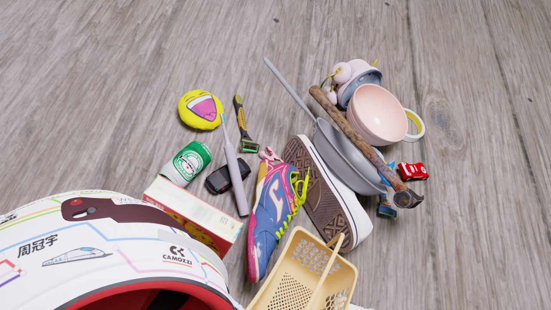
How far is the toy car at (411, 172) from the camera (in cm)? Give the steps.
Opposite edges: (397, 165), (428, 176)
Actual span across the view ≈ 7.5 cm
Span in the image = √((428 − 397)² + (176 − 165)²) = 33 px
Focal length ≈ 390 px
Distance from the camera = focal length × actual span / span in the image = 390 × 7.5 / 33 = 88.6 cm
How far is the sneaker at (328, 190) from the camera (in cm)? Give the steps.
Opposite edges: (289, 138), (356, 246)
Actual span across the view ≈ 24.9 cm
Span in the image = √((356 − 289)² + (246 − 138)²) = 127 px
Distance from the camera = focal length × actual span / span in the image = 390 × 24.9 / 127 = 76.5 cm
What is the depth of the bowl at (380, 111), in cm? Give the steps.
Opposite edges: (354, 92), (402, 139)
Actual span across the view ≈ 15.4 cm
Span in the image = √((402 − 354)² + (139 − 92)²) = 67 px
Distance from the camera = focal length × actual span / span in the image = 390 × 15.4 / 67 = 89.6 cm
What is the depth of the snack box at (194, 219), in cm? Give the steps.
Opposite edges: (153, 180), (235, 241)
Actual span across the view ≈ 15.6 cm
Span in the image = √((235 − 153)² + (241 − 180)²) = 102 px
Distance from the camera = focal length × actual span / span in the image = 390 × 15.6 / 102 = 59.6 cm
